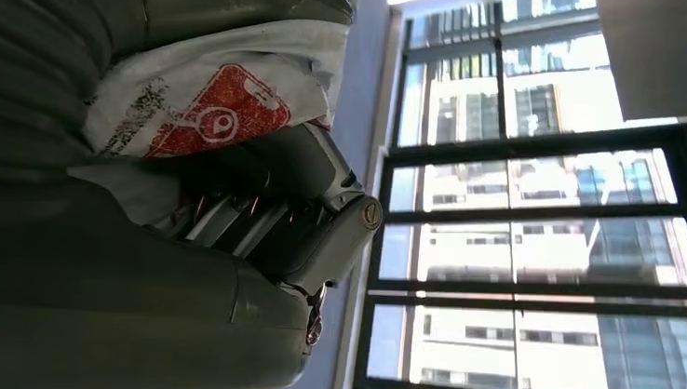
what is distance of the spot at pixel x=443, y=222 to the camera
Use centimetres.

228.4cm from the camera.

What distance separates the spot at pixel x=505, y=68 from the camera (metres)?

Approximately 2.594m.

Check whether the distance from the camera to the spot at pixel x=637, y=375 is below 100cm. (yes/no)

No

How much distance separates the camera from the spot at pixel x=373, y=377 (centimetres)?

It's roughly 209.6cm from the lens.

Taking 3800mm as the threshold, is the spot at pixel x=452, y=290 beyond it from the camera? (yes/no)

No

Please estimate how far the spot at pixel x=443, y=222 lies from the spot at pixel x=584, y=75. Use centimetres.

Around 127.0cm.

